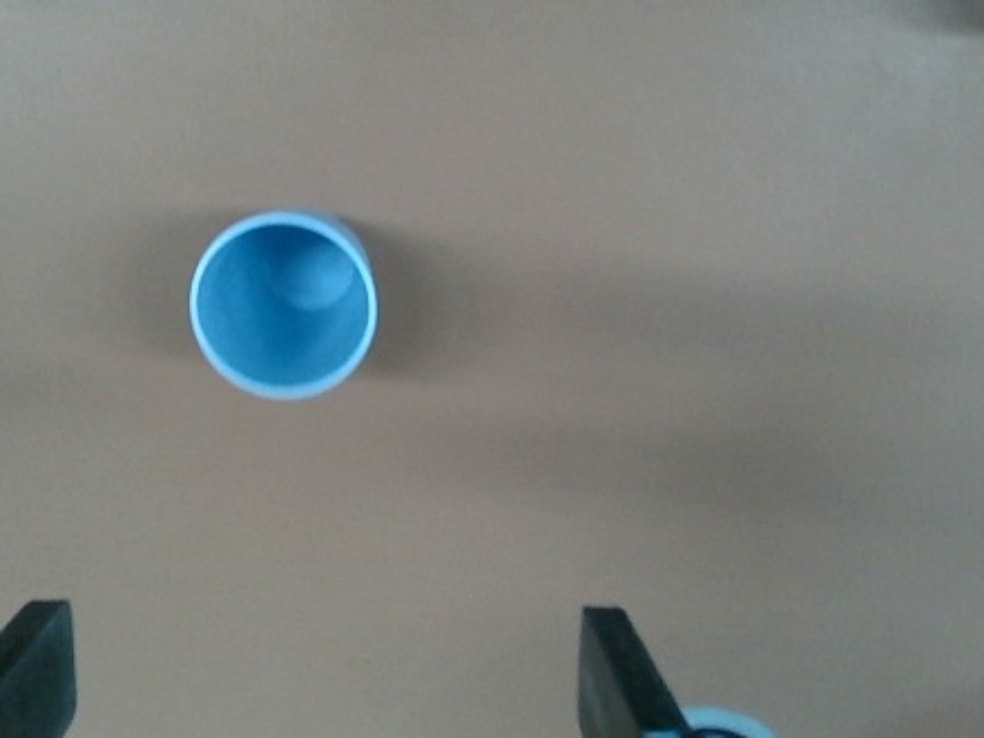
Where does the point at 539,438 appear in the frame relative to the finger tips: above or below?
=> above
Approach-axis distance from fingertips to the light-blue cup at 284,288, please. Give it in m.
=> ~0.312 metres
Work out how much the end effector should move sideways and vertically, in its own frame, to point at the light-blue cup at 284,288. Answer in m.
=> 0.044 metres to the left, 0.037 metres up
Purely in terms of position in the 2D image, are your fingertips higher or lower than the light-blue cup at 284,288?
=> lower
